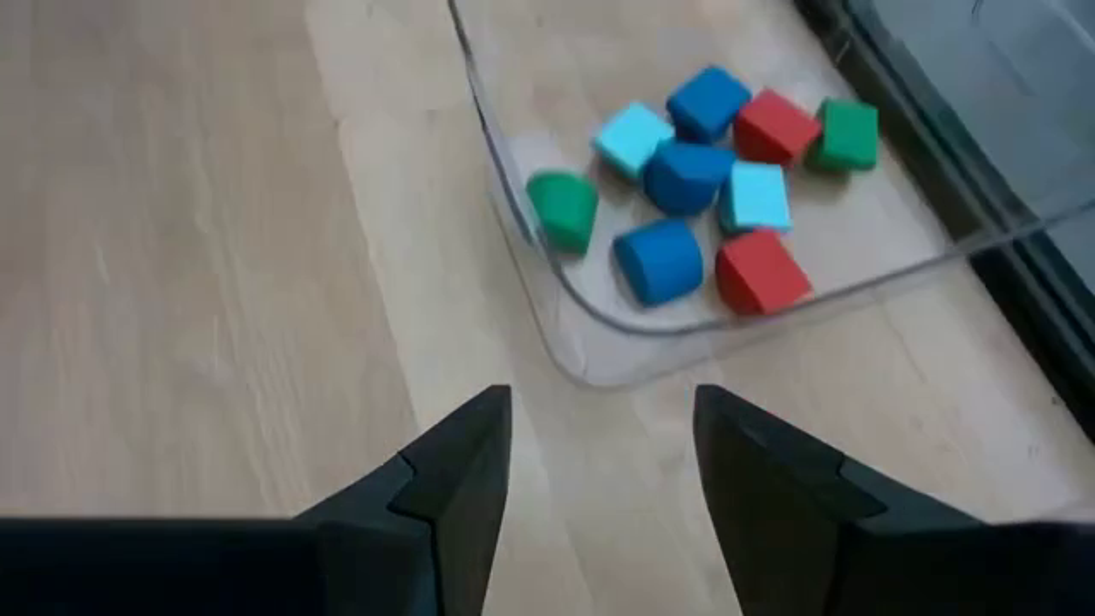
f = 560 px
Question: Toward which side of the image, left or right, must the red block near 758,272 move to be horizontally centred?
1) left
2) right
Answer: 1)

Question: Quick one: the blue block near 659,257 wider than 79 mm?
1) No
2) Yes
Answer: 1)

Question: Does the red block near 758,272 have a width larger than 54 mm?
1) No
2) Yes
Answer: 1)

